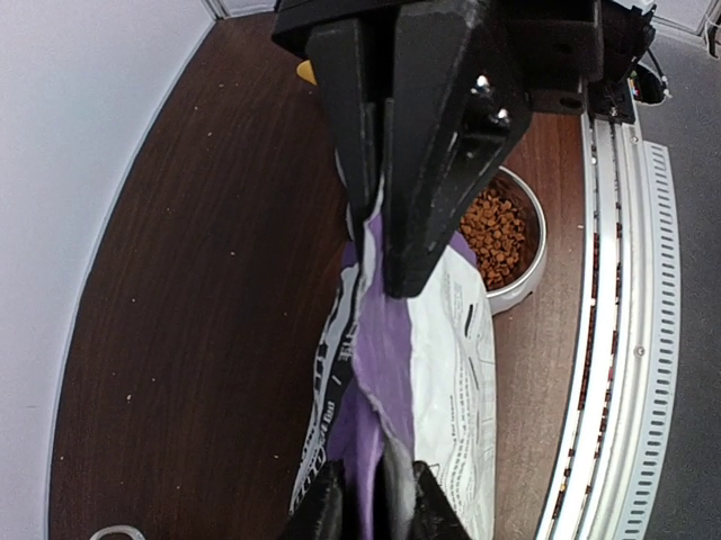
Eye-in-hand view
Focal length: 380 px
depth at the point at (x=317, y=249) (meters): 0.44
3D distance between the point at (x=528, y=222) and the point at (x=527, y=16) (meters): 0.30
range delta the point at (x=264, y=241) minus the point at (x=527, y=16) (meters): 0.37
shallower of the point at (x=528, y=222) and the point at (x=364, y=512): point at (x=364, y=512)
